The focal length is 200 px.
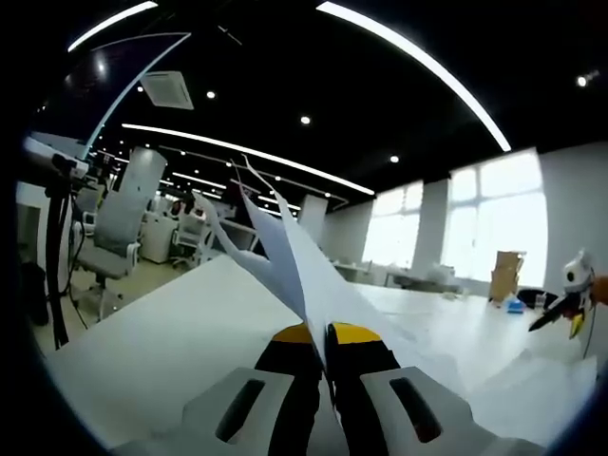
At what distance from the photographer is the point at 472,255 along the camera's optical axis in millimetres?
2177

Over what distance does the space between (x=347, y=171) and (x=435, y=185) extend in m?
2.136

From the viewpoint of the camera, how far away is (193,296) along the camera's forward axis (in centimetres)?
27.0

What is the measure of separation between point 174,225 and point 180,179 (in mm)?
4364

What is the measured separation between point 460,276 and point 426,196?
1.669 m

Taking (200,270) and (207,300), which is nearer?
(207,300)

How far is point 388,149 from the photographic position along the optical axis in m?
3.376

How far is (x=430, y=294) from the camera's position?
1254 millimetres

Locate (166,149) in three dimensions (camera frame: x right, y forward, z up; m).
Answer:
(-4.985, 4.588, 2.538)

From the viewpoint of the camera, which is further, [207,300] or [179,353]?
[207,300]

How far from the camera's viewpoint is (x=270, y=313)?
1.059ft

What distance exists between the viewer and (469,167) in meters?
2.482

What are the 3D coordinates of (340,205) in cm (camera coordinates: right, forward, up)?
(63.3, 681.9, 79.2)

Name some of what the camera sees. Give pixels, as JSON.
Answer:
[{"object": "tripod", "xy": [57, 237]}, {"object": "cardboard box", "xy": [506, 275]}, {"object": "white table", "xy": [161, 342]}]

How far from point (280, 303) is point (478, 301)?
4.606 ft

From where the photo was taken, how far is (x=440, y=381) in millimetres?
156

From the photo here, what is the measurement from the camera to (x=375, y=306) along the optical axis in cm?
59.0

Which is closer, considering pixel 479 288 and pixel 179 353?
pixel 179 353
